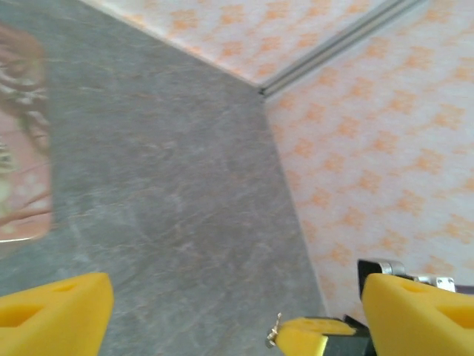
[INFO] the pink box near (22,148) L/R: left
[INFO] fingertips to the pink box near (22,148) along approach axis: 13 cm
